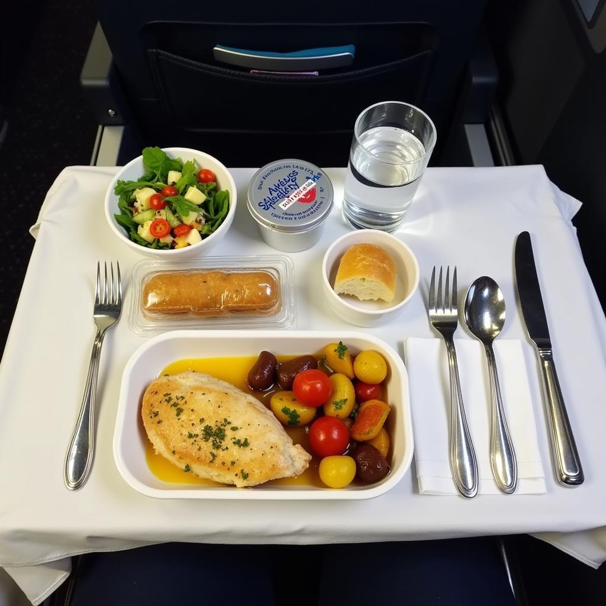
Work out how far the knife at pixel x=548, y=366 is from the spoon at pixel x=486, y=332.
About 5.4 cm.

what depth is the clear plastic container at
About 59.1 cm.

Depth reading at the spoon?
About 59.5 cm.

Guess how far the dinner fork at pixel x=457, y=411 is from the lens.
About 56.0 cm.

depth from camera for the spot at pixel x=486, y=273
About 63.1 cm.

